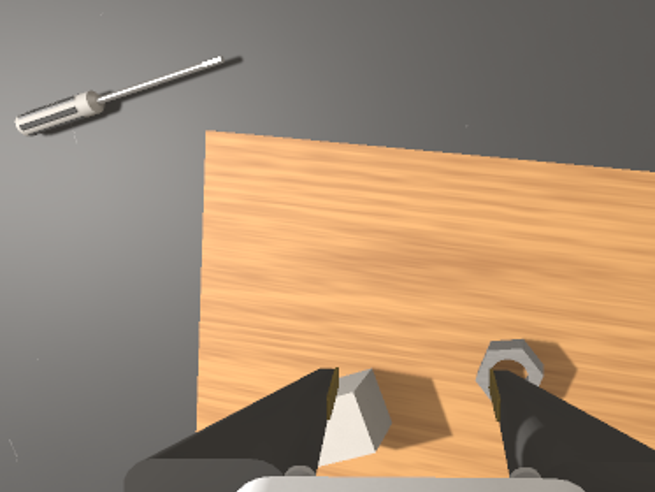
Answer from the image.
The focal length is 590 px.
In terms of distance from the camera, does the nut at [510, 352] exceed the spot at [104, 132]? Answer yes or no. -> no
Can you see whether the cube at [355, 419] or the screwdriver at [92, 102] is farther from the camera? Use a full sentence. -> Of the cube at [355, 419] and the screwdriver at [92, 102], the camera is farther from the screwdriver.
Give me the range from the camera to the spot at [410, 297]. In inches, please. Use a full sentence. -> From the viewpoint of this photo, the spot at [410, 297] is 10.8 in away.
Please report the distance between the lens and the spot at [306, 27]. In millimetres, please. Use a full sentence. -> The spot at [306, 27] has a depth from the camera of 271 mm.
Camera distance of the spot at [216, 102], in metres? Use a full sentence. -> The spot at [216, 102] is at a depth of 0.293 m.
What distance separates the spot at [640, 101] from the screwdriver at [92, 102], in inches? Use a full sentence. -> Measured point to point, the spot at [640, 101] and the screwdriver at [92, 102] are 10.0 in apart.
